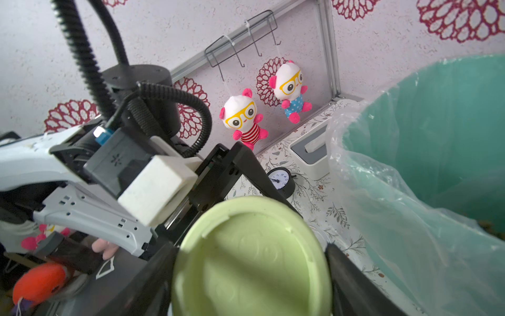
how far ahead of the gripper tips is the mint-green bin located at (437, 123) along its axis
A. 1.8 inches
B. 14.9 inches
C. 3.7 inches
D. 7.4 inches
D.
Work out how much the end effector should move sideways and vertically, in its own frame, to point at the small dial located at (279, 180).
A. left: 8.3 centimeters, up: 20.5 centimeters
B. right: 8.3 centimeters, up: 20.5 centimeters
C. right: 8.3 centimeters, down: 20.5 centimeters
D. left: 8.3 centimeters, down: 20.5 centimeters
C.
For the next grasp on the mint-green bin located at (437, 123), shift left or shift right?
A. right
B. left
A.
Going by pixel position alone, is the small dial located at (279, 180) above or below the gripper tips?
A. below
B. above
B.
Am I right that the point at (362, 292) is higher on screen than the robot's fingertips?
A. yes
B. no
B.
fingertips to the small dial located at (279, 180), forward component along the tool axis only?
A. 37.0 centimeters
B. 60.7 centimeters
A.
